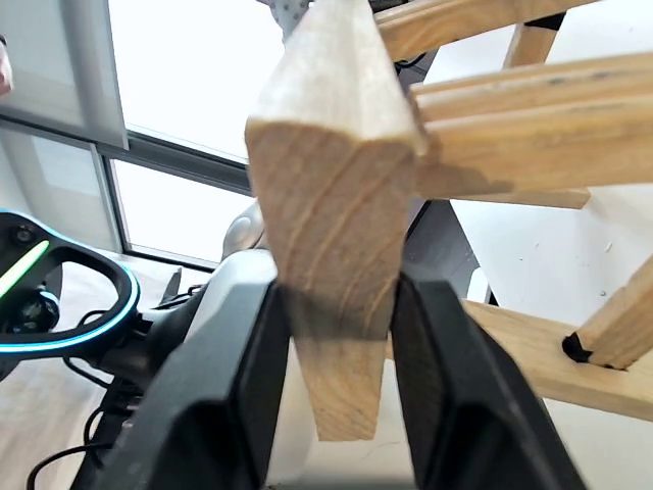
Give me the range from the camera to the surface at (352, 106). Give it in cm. 6.1
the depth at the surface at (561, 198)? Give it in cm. 28.7
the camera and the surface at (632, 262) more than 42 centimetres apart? no
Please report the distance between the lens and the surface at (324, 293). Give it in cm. 7.9
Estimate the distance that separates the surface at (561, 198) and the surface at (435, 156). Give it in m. 0.284
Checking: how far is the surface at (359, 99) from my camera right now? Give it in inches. 2.5
